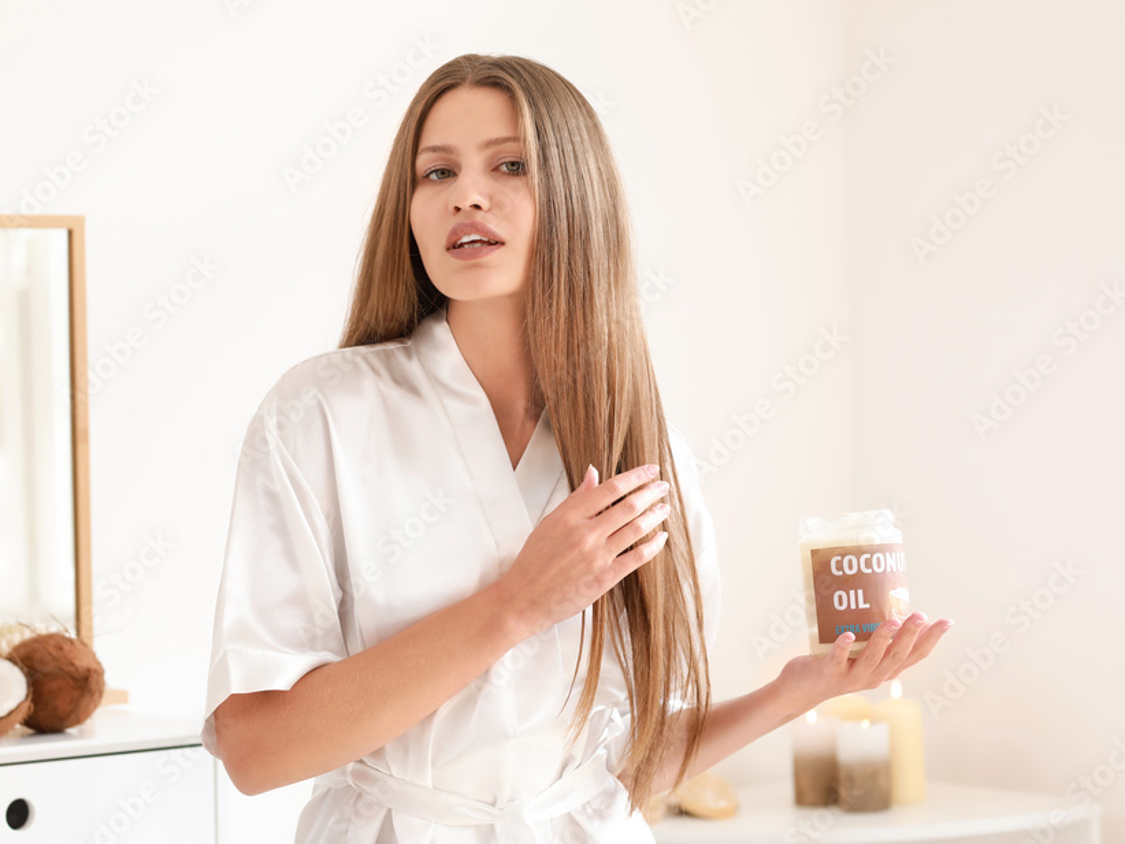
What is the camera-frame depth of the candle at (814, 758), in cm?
342.0
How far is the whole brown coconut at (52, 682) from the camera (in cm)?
288.6
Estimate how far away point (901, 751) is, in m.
3.42
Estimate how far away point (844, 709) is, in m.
3.41
